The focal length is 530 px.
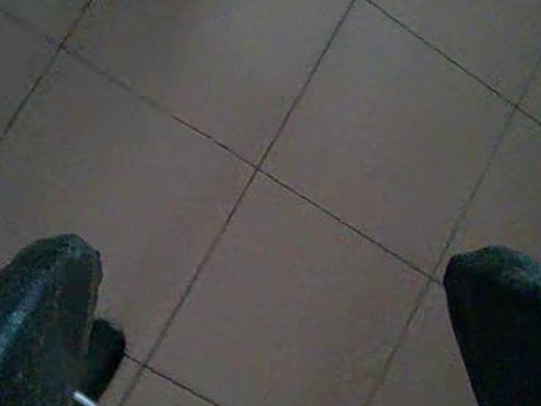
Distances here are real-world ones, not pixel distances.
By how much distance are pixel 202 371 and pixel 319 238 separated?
240 mm

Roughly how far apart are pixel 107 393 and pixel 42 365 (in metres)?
0.628

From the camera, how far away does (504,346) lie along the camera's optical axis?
84 millimetres

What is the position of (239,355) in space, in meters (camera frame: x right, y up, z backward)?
(-0.042, -0.202, -0.690)

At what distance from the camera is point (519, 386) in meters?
0.080

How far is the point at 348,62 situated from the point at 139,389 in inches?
20.90

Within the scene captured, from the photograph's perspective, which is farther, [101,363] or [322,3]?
[322,3]

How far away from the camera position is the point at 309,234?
2.427 ft

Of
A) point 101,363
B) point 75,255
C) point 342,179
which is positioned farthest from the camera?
point 342,179

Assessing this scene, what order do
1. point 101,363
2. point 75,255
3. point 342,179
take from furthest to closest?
1. point 342,179
2. point 101,363
3. point 75,255

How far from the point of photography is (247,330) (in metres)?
0.697

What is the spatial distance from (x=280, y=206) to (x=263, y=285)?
11.0cm

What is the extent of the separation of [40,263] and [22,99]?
63.4 centimetres

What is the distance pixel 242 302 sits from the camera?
0.699 meters

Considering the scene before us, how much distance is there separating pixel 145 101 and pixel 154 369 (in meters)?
0.345

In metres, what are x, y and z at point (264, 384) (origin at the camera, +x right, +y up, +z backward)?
(-0.009, -0.242, -0.697)

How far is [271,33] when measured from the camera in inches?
29.28

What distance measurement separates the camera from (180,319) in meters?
0.669

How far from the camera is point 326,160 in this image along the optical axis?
0.757 meters

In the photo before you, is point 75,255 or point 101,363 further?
point 101,363

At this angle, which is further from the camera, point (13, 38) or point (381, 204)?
point (381, 204)

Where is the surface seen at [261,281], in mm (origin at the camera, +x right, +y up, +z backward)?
(-13, -106, -711)

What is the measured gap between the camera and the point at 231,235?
70.4 cm
